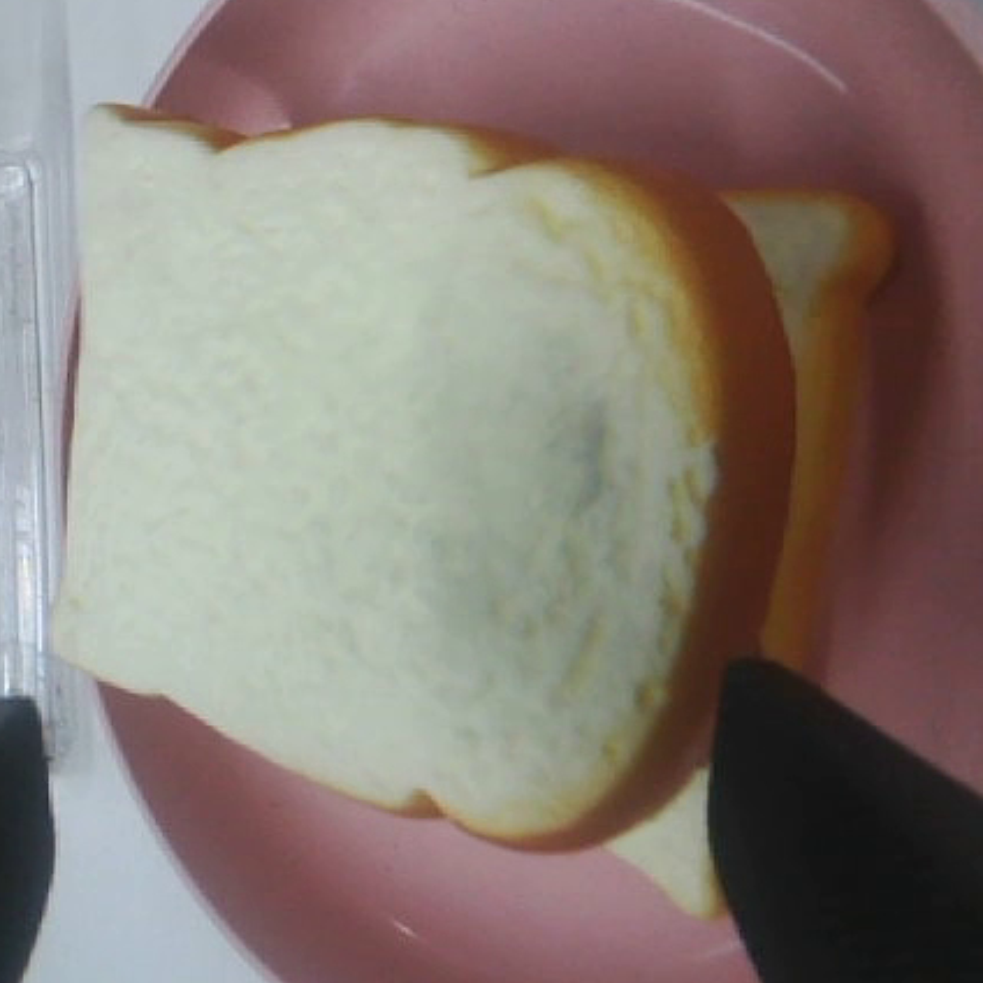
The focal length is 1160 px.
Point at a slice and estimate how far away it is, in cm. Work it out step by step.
Position in the image: (437, 409)
Edges: (405, 806), (448, 129)
Apparent size = √((448 − 405)² + (806 − 129)²) = 678 px
Physical size ≈ 9.4 cm
Distance = focal length × physical size / apparent size = 1160 × 9.4 / 678 = 16.1 cm
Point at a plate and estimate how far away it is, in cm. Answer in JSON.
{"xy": [752, 63], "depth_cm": 17.3}
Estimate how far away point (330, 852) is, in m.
0.237
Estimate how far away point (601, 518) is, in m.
0.142
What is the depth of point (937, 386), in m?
0.160
